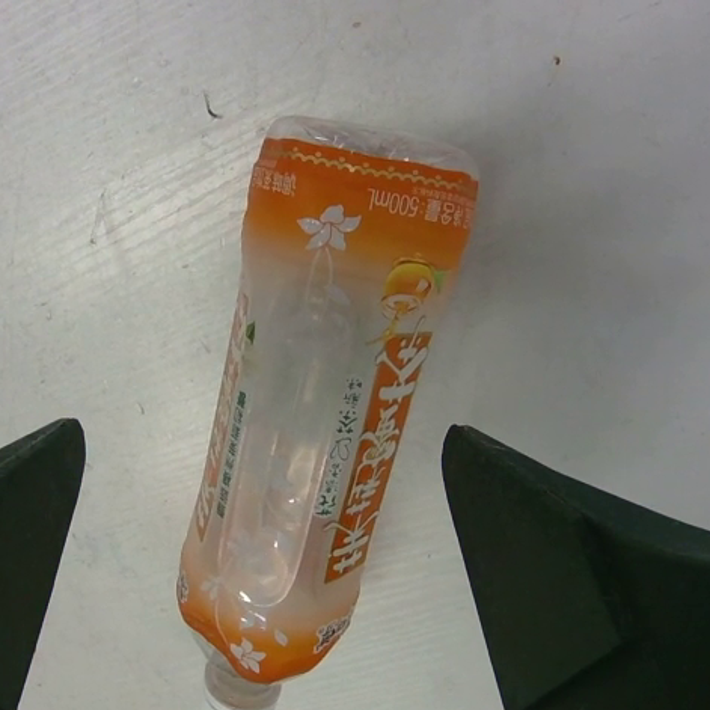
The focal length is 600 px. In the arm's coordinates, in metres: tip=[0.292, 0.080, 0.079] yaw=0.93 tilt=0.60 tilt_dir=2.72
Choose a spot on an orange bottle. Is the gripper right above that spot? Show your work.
Orange bottle: at (323, 422)
Spot straight below the gripper: (270, 414)
Gap right in the image ≈ 0.015 m
Gap up in the image ≈ -0.003 m
Image right, in the arm's axes = (cos(yaw), sin(yaw)) = (cos(0.93), sin(0.93)) = (0.598, 0.802)
Image up, in the arm's axes = (-sin(yaw), cos(yaw)) = (-0.802, 0.598)
Move = gap right × image right + gap up × image up = 0.015 × (0.598, 0.802) + (-0.003) × (-0.802, 0.598) = (0.011, 0.010) m
New position = tip + move = (0.292, 0.080) + (0.011, 0.010) = (0.303, 0.090) m
Distance to move = √(0.011² + 0.010²) = 0.015 m
Lined up (within 0.02 m)? 0.015 < 0.02, so yes
